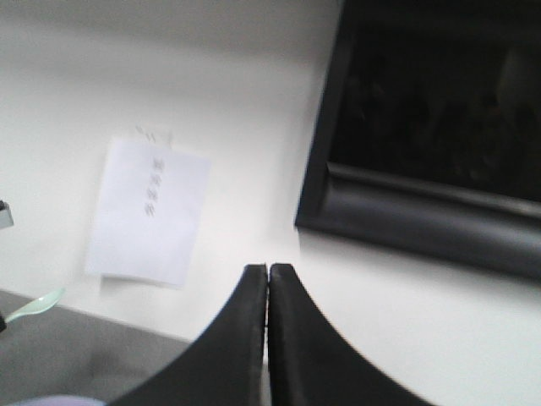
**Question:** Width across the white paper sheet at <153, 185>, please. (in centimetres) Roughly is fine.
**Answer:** 20 centimeters

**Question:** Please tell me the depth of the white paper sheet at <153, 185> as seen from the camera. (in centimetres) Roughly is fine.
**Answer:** 85 centimeters

